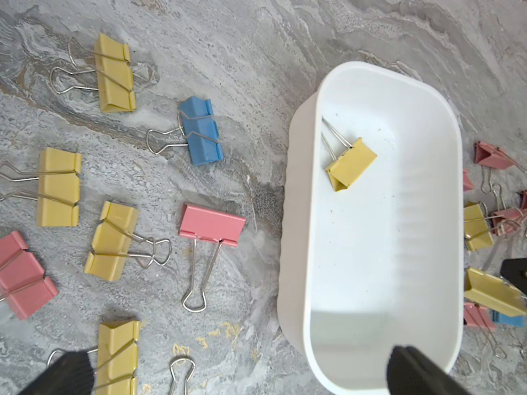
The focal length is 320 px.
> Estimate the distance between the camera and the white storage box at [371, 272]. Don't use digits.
thirteen inches
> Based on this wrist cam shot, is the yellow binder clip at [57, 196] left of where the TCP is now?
yes
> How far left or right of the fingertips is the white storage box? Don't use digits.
right five inches
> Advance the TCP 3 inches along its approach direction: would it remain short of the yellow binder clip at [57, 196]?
yes
